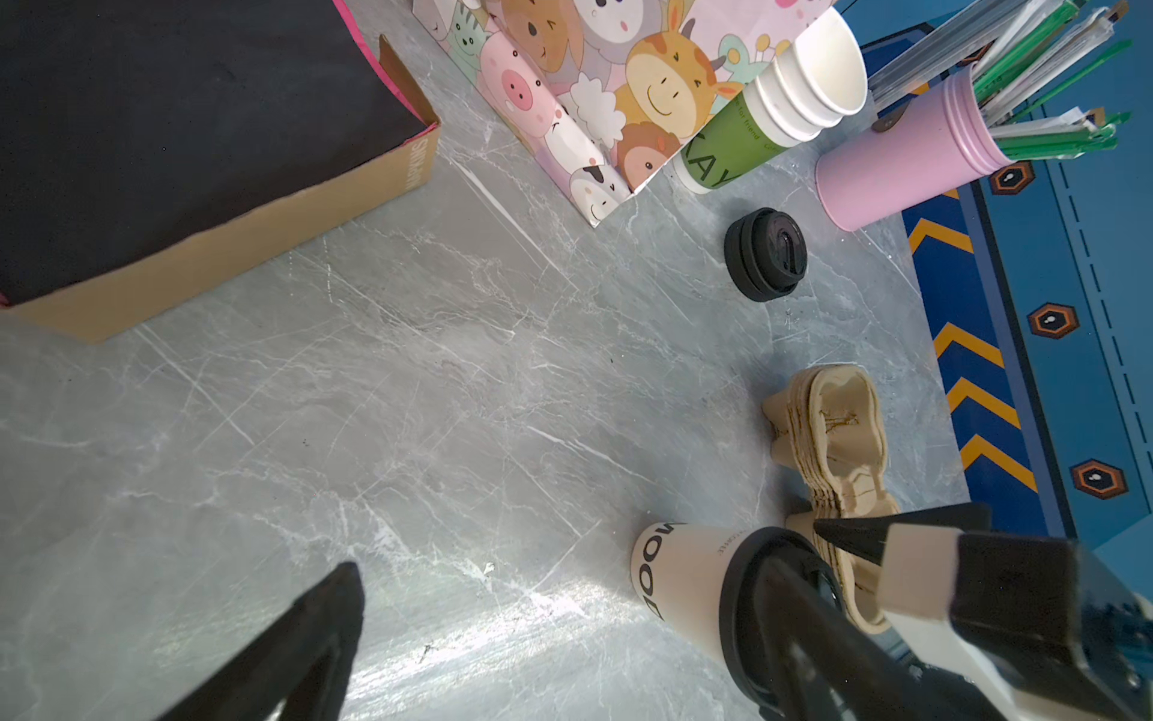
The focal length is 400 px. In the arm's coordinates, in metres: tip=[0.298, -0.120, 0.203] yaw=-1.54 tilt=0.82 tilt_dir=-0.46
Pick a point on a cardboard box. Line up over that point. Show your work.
Cardboard box: at (261, 237)
Going straight down, the gripper lands at: (431, 503)
Gap right in the picture ≈ -0.102 m
Gap up in the picture ≈ 0.134 m
Picture right, in the arm's axes = (cos(yaw), sin(yaw)) = (cos(-1.54), sin(-1.54)) = (0.031, -1.000)
Picture up, in the arm's axes = (-sin(yaw), cos(yaw)) = (1.000, 0.031)
Move = gap right · picture right + gap up · picture up = -0.102 · (0.031, -1.000) + 0.134 · (1.000, 0.031) = (0.131, 0.106) m
New position = tip + move = (0.298, -0.120) + (0.131, 0.106) = (0.429, -0.014) m
Distance to move = √(0.131² + 0.106²) = 0.169 m
Lined up before moving (within 0.02 m)? 0.169 ≥ 0.02, so no
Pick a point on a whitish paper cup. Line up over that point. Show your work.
Whitish paper cup: at (677, 577)
Going straight down, the gripper lands at: (431, 503)
Gap right in the picture ≈ 0.153 m
Gap up in the picture ≈ -0.048 m
Picture right, in the arm's axes = (cos(yaw), sin(yaw)) = (cos(-1.54), sin(-1.54)) = (0.031, -1.000)
Picture up, in the arm's axes = (-sin(yaw), cos(yaw)) = (1.000, 0.031)
Move = gap right · picture right + gap up · picture up = 0.153 · (0.031, -1.000) + (-0.048) · (1.000, 0.031) = (-0.043, -0.154) m
New position = tip + move = (0.298, -0.120) + (-0.043, -0.154) = (0.255, -0.274) m
Distance to move = √((-0.043)² + (-0.154)²) = 0.160 m
Lined up before moving (within 0.02 m)? 0.160 ≥ 0.02, so no
